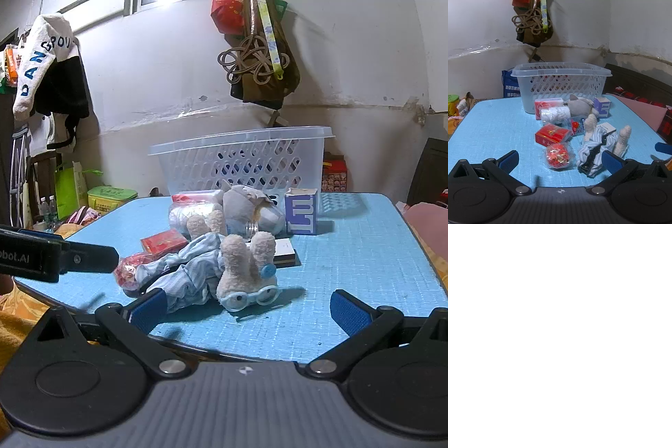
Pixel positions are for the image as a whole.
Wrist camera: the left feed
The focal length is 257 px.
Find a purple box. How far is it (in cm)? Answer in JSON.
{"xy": [301, 214], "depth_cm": 30.0}
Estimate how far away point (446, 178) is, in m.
0.868
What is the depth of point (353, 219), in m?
0.339
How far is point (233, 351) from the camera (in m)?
0.156
